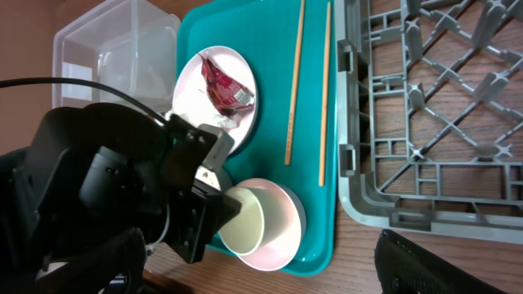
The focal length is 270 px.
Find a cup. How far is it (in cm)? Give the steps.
Pixel: (255, 227)
Edges: (248, 254), (257, 189)
Apparent size = sqrt((257 - 248)^2 + (254 - 189)^2) = 66 px
Actual size: about 7.3 cm
Depth = focal length * actual size / apparent size = 270 * 7.3 / 66 = 29.9 cm
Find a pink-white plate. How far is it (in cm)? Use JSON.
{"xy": [274, 254], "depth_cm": 34.8}
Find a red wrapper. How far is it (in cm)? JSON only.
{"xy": [231, 96], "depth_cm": 41.5}
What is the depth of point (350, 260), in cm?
33.0
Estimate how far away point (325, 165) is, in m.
0.341
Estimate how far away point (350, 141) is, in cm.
24.0
